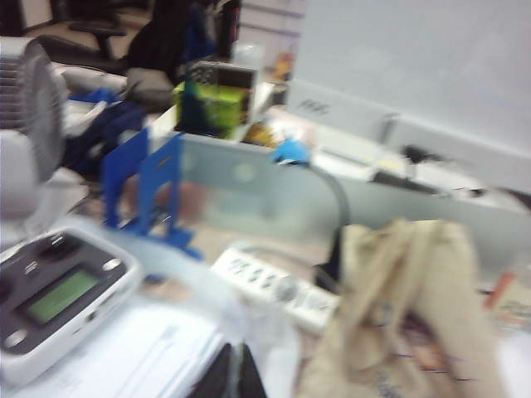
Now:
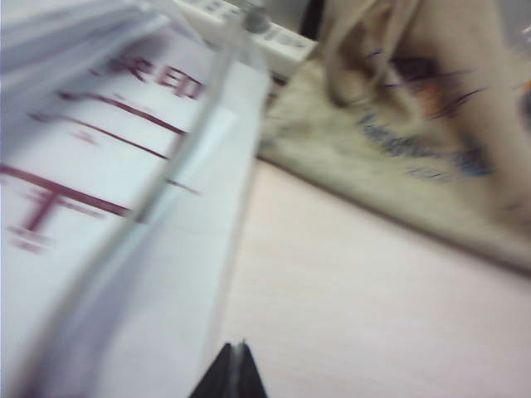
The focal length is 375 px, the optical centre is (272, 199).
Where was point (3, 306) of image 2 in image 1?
out of view
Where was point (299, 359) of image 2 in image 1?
out of view
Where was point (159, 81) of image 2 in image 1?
out of view
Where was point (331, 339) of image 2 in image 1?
out of view
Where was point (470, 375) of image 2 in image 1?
out of view
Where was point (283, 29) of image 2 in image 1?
[309, 289]
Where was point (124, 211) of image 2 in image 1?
out of view
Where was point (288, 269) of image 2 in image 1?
out of view
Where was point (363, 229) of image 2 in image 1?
out of view
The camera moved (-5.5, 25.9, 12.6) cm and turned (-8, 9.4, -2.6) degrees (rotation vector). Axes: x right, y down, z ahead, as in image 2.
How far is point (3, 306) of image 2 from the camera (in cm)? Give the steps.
Same point in image 1: out of view, so can't triangulate
Estimated depth ≈ 15.8 cm
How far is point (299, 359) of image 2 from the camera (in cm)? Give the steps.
Same point in image 1: out of view, so can't triangulate
Estimated depth ≈ 21.0 cm
